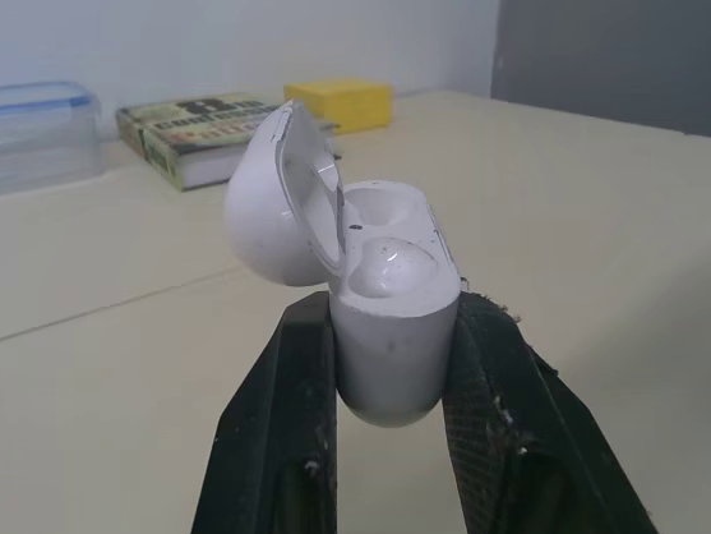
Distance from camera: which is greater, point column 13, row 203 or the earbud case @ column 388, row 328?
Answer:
point column 13, row 203
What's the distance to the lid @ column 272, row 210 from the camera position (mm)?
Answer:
70 mm
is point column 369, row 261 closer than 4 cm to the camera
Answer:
no
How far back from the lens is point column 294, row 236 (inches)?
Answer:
2.8 in
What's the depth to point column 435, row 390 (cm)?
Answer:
8.3 cm
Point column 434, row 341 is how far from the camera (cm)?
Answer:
7.6 cm
